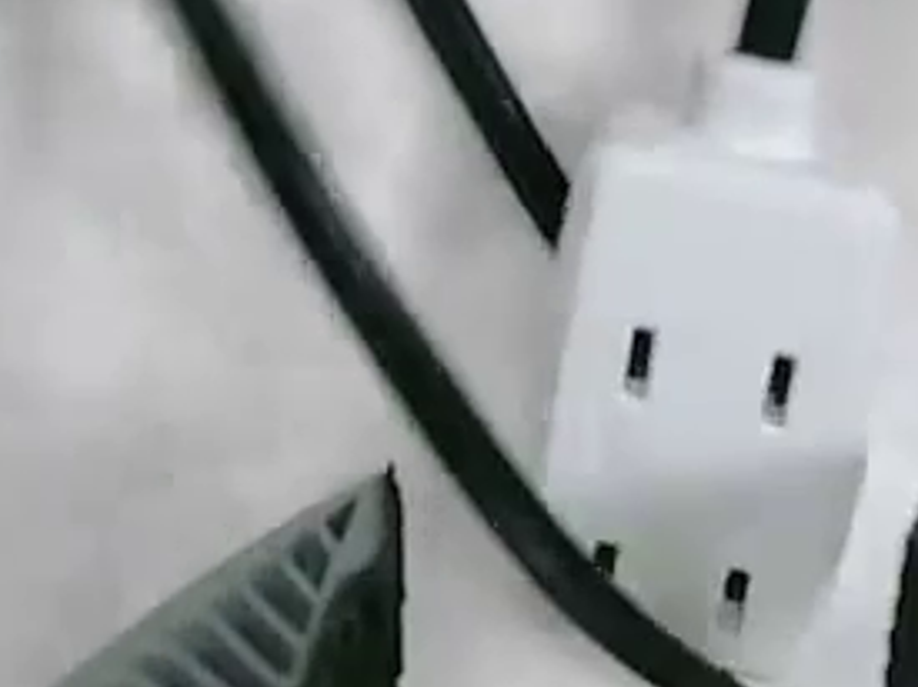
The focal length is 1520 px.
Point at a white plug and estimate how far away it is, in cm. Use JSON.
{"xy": [729, 268], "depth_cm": 12.2}
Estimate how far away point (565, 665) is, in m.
0.159
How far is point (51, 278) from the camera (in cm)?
14.6
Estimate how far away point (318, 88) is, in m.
0.138
